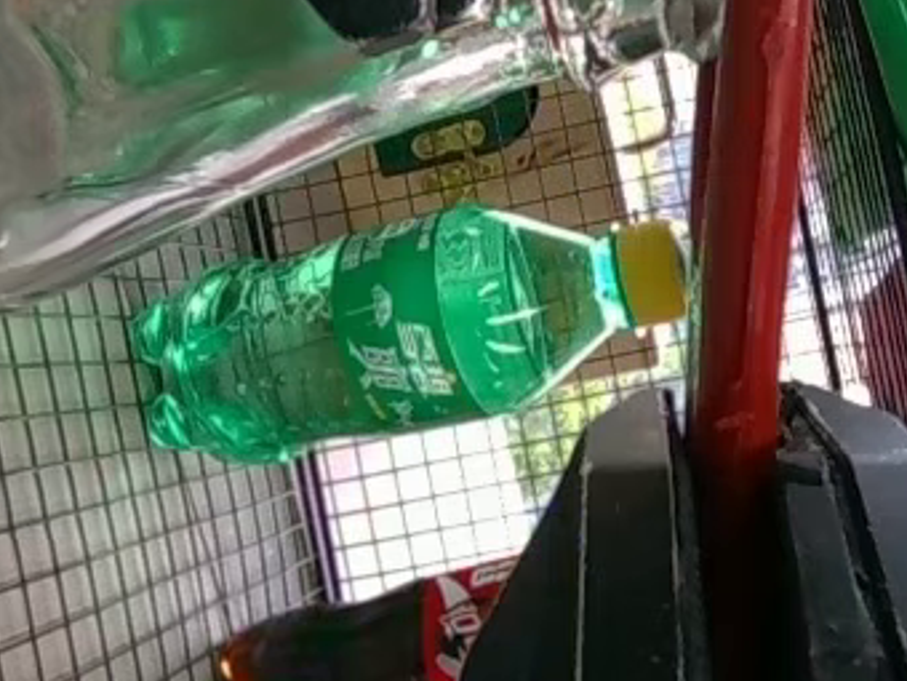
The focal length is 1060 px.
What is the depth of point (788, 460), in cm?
7.8
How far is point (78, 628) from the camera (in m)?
0.26
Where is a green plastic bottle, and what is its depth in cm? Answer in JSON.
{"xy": [401, 329], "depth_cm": 28.1}
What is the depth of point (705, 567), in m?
0.08
